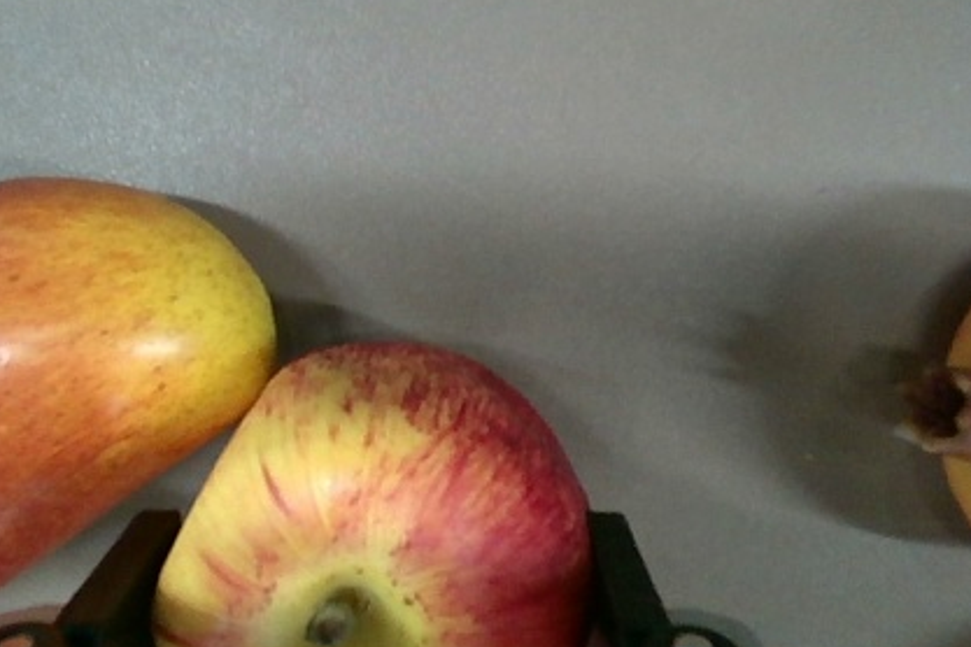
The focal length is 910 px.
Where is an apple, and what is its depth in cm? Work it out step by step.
Location: (373, 596)
Edges: (164, 565), (590, 565)
Span in pixels = 590 - 164 = 426 px
Actual span: about 6.4 cm
Depth = focal length * actual span / span in pixels = 910 * 6.4 / 426 = 13.7 cm
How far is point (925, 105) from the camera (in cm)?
18.6
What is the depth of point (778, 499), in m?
0.19
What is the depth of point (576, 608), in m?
0.14
